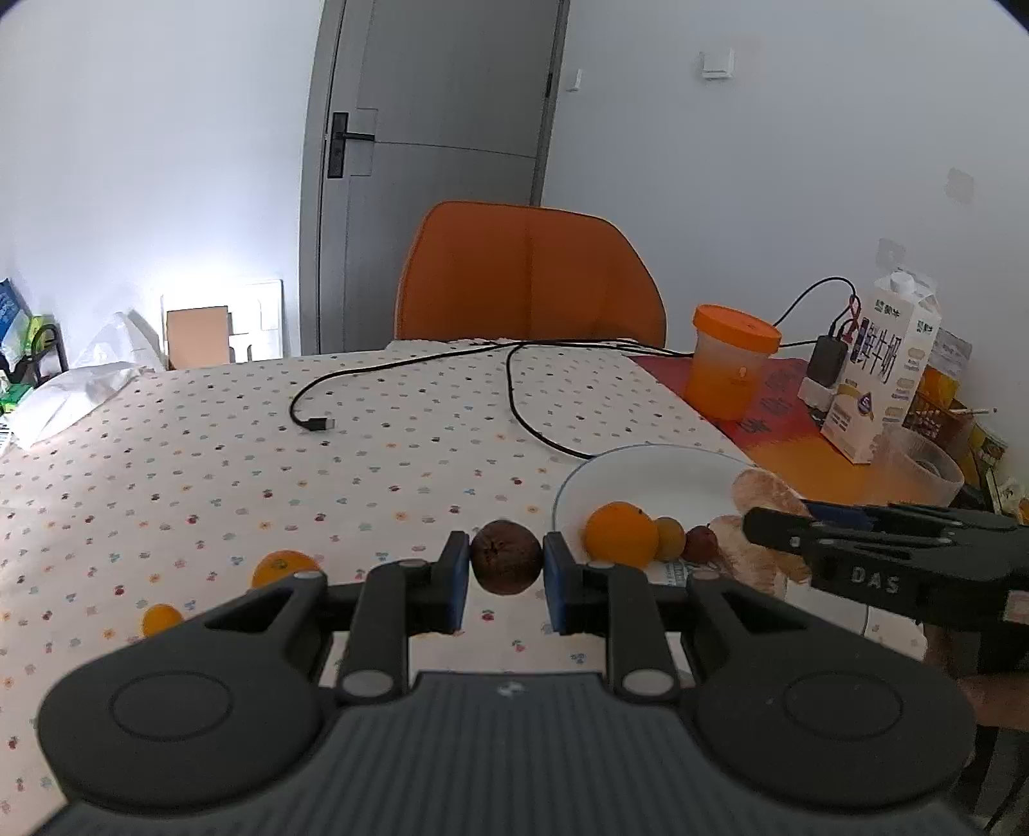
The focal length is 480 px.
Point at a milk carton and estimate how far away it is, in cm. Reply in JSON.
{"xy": [880, 375], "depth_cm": 40.1}
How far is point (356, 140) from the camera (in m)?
1.32
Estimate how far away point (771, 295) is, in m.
0.87
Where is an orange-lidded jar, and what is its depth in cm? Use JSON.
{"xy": [734, 341], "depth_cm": 44.3}
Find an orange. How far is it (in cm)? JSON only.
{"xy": [619, 532], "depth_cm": 25.6}
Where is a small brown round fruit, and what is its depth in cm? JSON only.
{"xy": [505, 550], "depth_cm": 13.3}
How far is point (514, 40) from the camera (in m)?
1.30
